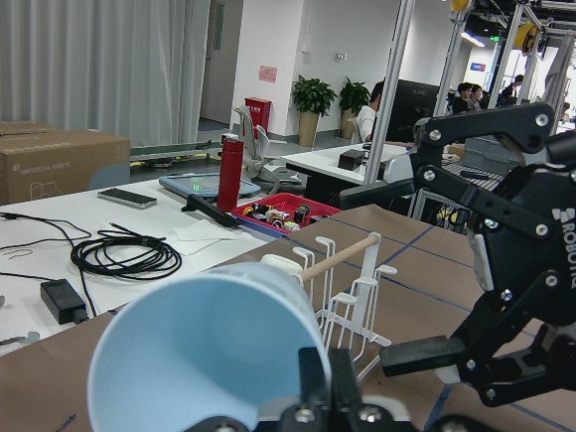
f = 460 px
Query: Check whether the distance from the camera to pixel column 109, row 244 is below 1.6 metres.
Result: yes
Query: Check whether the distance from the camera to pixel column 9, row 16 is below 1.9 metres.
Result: no
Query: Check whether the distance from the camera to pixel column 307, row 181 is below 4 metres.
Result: yes
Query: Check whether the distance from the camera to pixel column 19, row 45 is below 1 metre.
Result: no
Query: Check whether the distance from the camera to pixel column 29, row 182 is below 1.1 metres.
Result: no
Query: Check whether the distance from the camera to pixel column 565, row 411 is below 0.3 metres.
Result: no
